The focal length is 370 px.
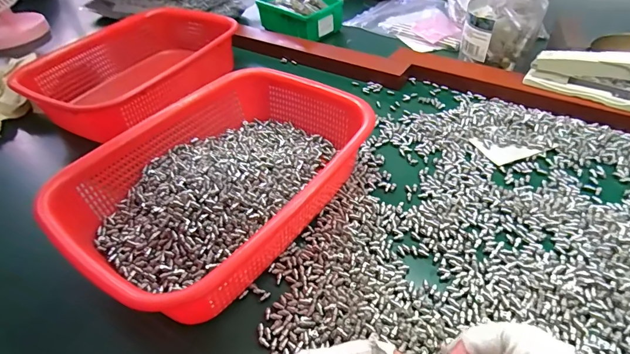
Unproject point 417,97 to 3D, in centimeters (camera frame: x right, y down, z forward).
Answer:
(14.3, -11.1, 51.4)

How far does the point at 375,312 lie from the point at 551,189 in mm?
232

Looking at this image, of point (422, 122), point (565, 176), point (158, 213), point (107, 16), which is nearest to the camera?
point (158, 213)

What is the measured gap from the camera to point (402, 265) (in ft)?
1.06

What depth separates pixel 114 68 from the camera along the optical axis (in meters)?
0.63

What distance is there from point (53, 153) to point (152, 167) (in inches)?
9.40

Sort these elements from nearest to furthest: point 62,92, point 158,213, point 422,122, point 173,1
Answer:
point 158,213 < point 422,122 < point 62,92 < point 173,1

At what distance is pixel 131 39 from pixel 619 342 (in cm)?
73.7

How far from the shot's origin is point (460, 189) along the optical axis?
381mm

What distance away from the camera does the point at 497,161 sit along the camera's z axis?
1.342 feet

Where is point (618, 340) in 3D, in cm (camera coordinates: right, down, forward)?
(21.7, 11.7, 26.3)

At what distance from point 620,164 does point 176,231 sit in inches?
17.93

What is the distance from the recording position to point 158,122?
39.8 centimetres

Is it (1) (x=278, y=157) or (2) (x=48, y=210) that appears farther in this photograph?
(1) (x=278, y=157)

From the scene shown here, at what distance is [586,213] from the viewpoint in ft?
1.13

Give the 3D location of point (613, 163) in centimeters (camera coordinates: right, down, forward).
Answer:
(31.8, -1.5, 39.2)

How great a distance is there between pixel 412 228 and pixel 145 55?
22.53 inches

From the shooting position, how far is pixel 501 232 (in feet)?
1.12

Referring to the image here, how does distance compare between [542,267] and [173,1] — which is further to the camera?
[173,1]

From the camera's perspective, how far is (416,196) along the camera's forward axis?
15.05 inches

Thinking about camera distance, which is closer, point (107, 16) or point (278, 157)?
point (278, 157)

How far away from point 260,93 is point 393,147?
0.18 metres

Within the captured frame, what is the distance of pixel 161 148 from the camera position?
1.329 feet
